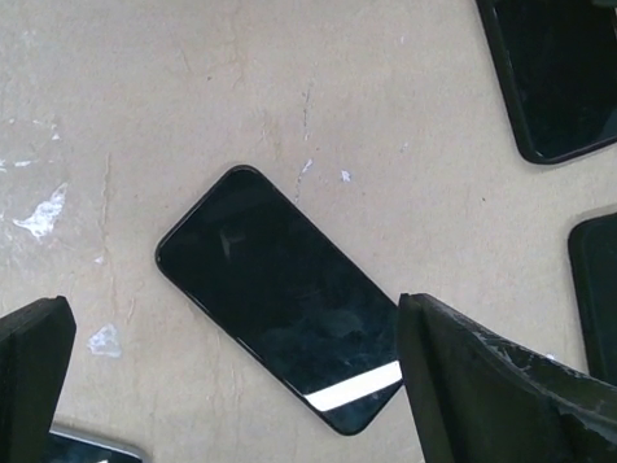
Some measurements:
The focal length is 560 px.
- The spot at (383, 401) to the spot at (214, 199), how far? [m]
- 0.141m.
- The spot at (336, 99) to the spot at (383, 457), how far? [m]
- 0.199m.
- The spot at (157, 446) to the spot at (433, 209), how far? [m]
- 0.195m.
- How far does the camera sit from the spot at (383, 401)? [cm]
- 30.6cm.
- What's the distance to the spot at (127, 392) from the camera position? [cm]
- 28.0cm.
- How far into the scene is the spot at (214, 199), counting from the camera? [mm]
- 278mm.
